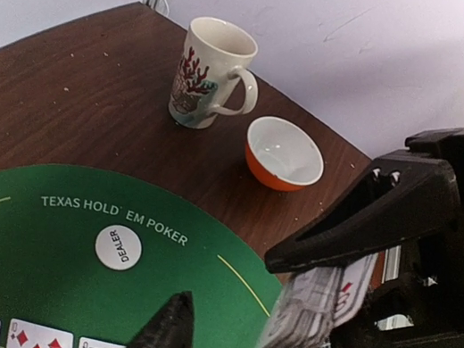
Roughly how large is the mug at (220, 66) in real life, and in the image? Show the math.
Real size ≈ 15.2 cm
Edge pixels: (206, 127), (231, 24)
Apparent size = √((231 - 206)² + (127 - 24)²) = 106 px
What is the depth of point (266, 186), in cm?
41.8
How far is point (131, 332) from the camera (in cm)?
22.2
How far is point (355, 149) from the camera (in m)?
0.599
